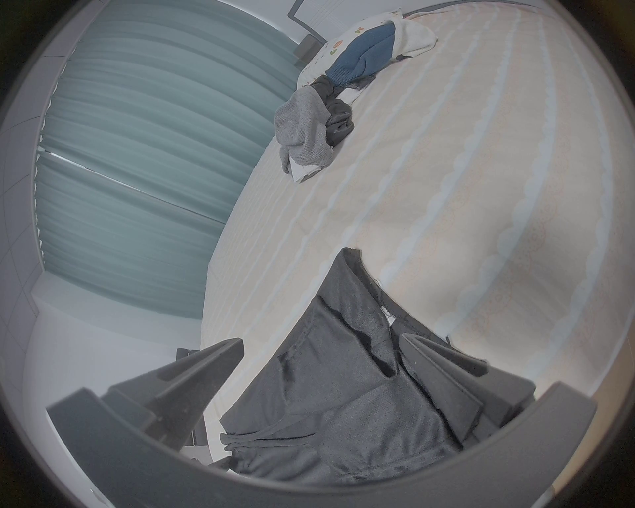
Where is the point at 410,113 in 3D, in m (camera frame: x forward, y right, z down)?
(0.195, 0.143, -0.216)

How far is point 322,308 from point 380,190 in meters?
0.169

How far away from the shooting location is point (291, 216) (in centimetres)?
37.0

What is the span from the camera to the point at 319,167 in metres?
0.331

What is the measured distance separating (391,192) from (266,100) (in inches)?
59.52

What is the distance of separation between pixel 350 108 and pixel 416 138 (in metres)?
0.241

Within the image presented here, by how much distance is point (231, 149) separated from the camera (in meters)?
1.169

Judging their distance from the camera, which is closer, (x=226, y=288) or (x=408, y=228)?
(x=408, y=228)

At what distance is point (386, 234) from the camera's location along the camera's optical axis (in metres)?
0.185

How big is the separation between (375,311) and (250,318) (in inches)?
12.99

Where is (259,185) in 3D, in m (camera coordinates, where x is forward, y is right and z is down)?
(0.739, -0.267, -0.321)

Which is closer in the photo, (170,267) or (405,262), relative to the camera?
(405,262)

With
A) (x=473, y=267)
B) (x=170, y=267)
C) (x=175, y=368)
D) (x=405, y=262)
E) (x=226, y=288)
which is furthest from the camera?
(x=170, y=267)

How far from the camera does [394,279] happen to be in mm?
164

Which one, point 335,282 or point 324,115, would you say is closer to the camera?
point 335,282

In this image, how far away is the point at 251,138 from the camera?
46.29 inches

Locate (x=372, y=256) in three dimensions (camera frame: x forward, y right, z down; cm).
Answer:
(19.1, 6.4, 0.2)

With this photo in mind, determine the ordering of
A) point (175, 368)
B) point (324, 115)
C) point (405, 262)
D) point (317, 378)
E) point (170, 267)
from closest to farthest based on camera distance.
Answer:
point (175, 368), point (405, 262), point (317, 378), point (324, 115), point (170, 267)

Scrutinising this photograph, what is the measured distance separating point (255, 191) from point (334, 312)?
0.744 m

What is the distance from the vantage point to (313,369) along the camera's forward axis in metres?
0.195

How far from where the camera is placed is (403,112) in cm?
20.7

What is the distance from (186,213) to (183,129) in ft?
2.366

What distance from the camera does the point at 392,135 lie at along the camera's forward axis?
8.42 inches
